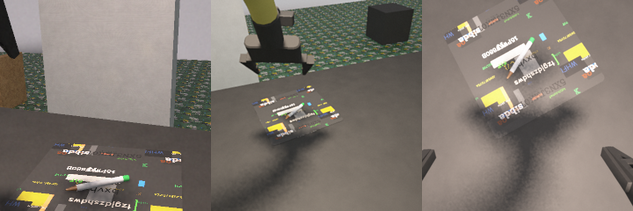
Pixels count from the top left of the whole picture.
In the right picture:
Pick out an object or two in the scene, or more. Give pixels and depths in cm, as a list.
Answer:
- pen [520,57]: 36.5 cm

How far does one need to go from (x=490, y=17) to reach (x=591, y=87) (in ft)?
0.894

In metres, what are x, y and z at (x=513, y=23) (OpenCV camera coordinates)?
(-0.032, -0.184, 0.388)

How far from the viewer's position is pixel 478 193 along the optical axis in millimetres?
335

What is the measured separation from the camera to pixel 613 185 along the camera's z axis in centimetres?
33.7

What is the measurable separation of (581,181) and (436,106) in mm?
330

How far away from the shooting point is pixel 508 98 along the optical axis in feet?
1.188

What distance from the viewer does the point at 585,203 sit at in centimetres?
33.2

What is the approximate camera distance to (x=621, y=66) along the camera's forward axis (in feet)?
1.220

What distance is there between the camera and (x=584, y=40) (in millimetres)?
382

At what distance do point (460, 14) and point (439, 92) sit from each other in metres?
0.188

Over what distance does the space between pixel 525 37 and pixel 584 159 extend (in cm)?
28.1

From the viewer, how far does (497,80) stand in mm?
368

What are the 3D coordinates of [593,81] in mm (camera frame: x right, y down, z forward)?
(134, -49, 366)

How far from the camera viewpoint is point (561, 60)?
374 mm
